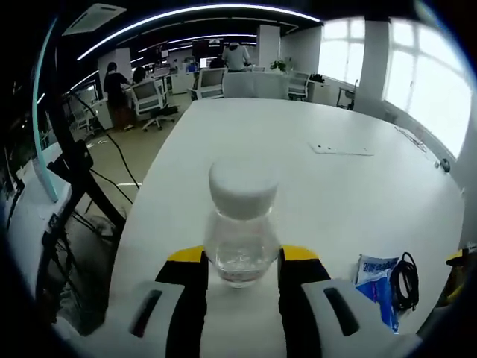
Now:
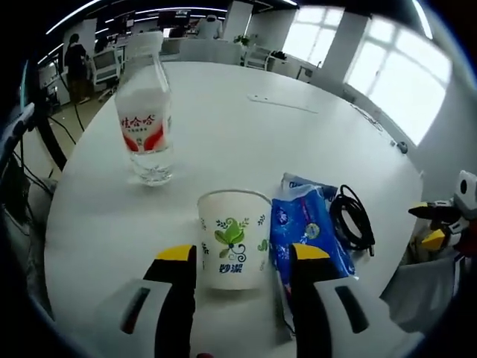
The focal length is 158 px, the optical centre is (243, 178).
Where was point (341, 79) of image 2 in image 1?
[380, 96]
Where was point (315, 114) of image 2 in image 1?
[373, 157]
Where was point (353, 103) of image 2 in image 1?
[396, 124]
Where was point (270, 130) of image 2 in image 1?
[342, 195]
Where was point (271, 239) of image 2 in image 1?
hidden
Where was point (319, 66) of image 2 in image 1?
[356, 84]
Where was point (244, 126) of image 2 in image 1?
[318, 193]
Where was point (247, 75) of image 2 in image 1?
[300, 114]
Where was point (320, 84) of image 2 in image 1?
[363, 109]
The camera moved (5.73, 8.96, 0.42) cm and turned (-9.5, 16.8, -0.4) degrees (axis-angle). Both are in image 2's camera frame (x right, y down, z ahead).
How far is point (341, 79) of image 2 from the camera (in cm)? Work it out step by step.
In image 1: (380, 96)
Lens distortion: too large to triangulate
Estimated depth ≈ 203.0 cm
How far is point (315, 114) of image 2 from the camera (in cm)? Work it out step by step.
In image 1: (373, 157)
Lens distortion: too large to triangulate
Estimated depth ≈ 51.5 cm
